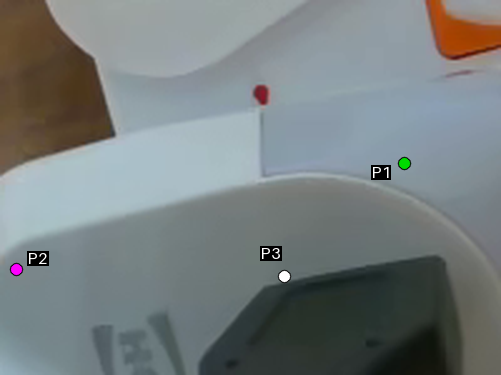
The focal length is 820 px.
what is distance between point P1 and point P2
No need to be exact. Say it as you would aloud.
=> thirty-nine millimetres
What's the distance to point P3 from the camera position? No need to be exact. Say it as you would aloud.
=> seventy-four millimetres
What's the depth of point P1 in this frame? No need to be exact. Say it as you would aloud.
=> seventy-four millimetres
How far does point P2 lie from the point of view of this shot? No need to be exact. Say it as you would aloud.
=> eighty-one millimetres
